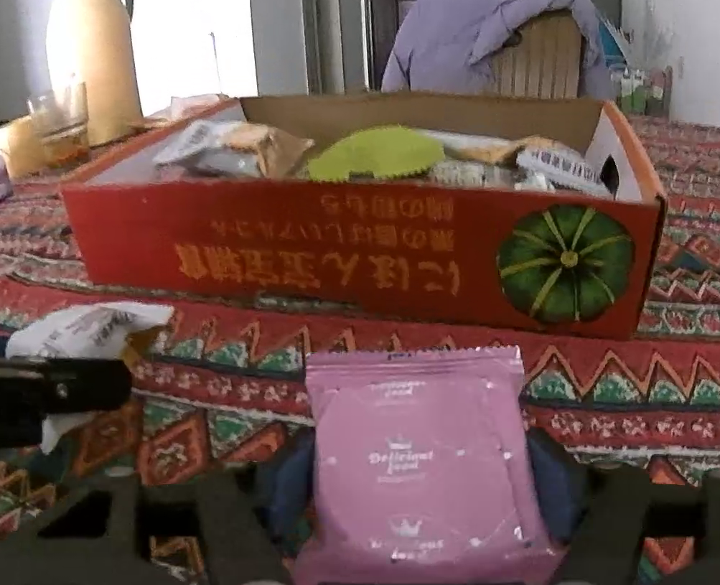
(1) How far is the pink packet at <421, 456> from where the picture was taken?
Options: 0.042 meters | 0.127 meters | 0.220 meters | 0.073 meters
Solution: 0.127 meters
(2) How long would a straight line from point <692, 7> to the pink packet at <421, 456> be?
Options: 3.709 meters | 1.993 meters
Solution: 1.993 meters
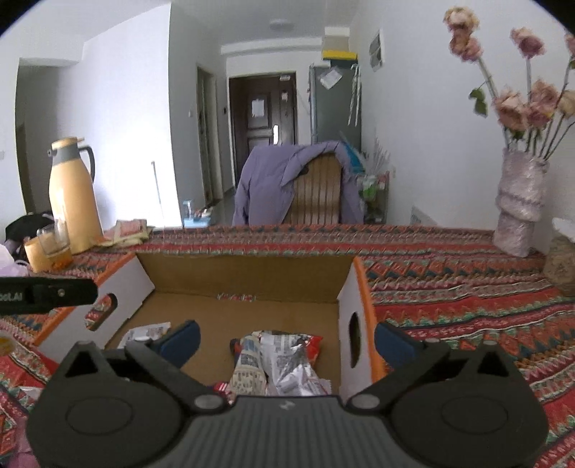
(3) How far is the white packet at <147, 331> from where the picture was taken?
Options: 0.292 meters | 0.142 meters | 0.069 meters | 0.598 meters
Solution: 0.292 meters
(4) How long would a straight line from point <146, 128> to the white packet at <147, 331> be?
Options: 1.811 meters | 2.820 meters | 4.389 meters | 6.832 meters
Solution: 2.820 meters
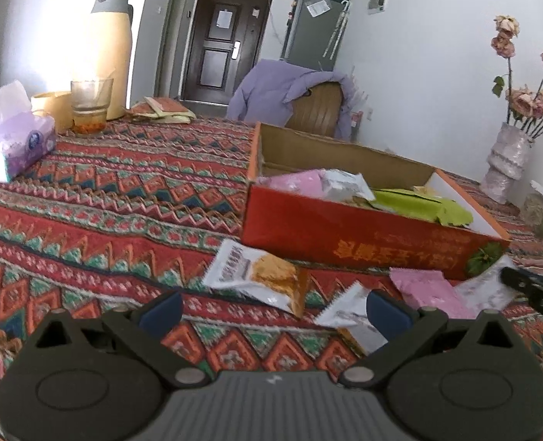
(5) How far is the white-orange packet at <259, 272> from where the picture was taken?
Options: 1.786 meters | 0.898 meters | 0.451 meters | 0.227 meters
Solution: 0.227 meters
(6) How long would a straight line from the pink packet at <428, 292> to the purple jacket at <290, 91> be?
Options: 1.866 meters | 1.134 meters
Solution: 1.134 meters
